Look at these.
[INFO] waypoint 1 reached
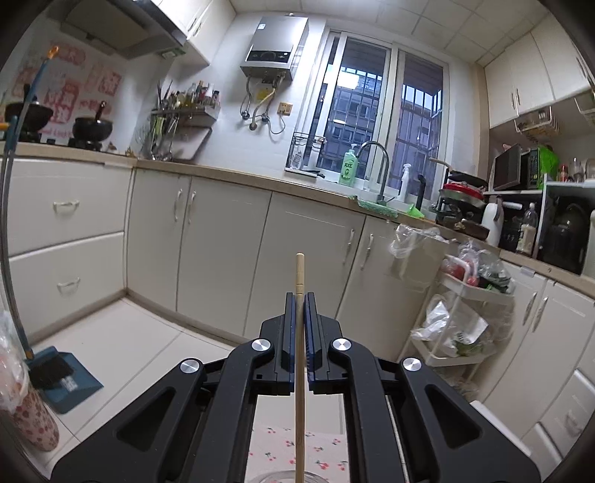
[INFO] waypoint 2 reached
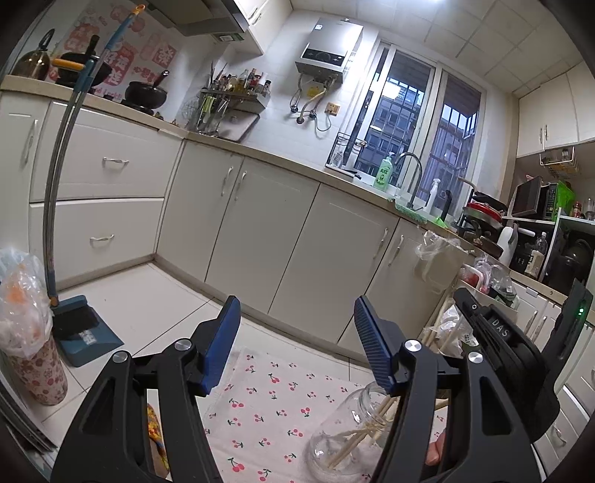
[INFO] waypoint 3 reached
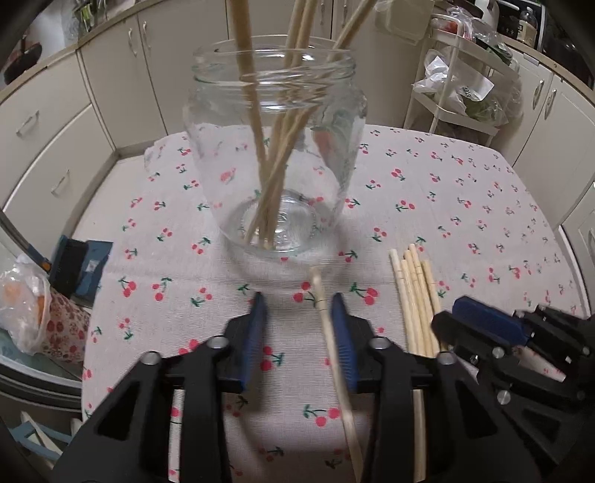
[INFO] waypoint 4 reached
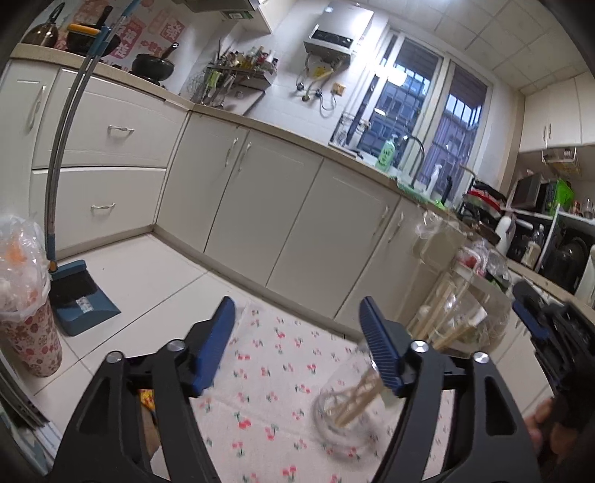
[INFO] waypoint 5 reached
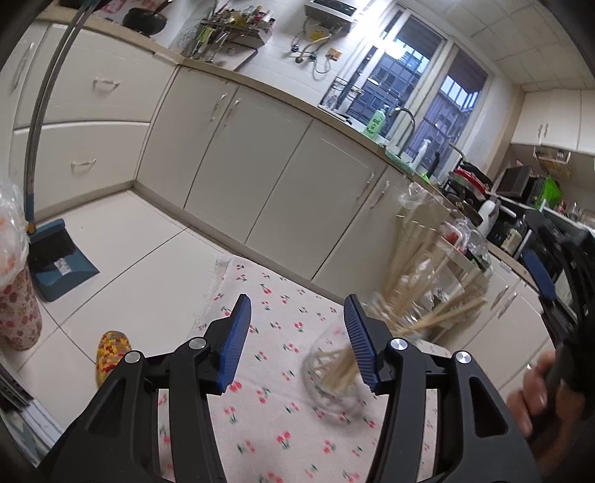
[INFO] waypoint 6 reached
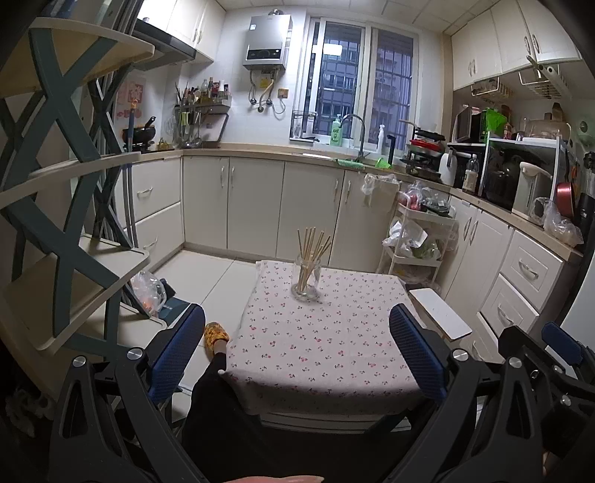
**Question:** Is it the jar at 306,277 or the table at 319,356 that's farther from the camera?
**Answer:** jar

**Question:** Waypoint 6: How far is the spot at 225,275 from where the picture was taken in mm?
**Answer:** 1521

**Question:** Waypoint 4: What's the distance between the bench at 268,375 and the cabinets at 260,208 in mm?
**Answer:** 915

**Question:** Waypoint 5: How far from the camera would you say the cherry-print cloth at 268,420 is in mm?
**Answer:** 157

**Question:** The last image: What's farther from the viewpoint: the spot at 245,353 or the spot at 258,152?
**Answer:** spot at 258,152

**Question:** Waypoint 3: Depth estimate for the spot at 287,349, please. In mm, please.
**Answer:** 121

